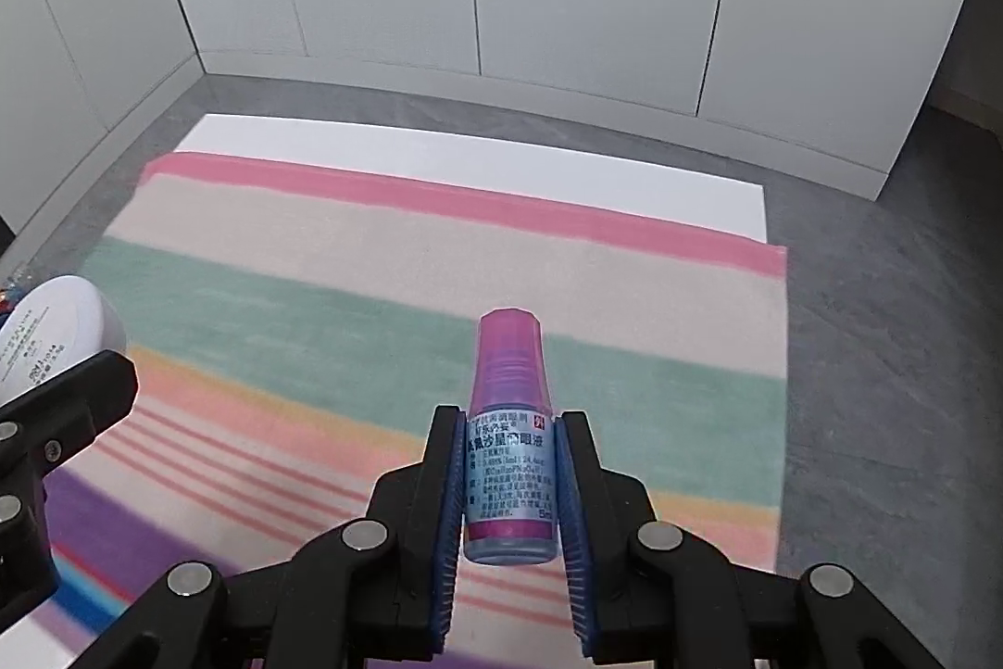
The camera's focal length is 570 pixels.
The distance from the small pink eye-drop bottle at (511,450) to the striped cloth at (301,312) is 294 millimeters.
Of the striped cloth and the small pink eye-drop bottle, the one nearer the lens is the small pink eye-drop bottle.
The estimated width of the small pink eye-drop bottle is 17 millimeters.
